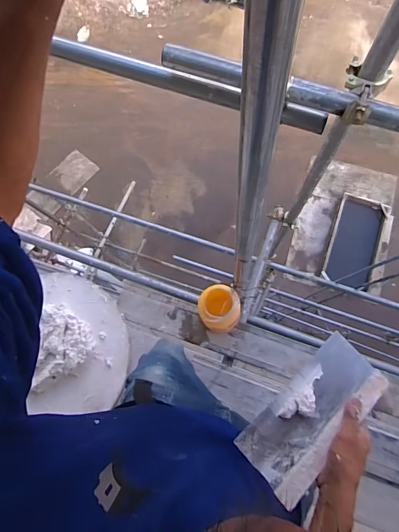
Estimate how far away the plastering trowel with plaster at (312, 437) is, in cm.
56.2
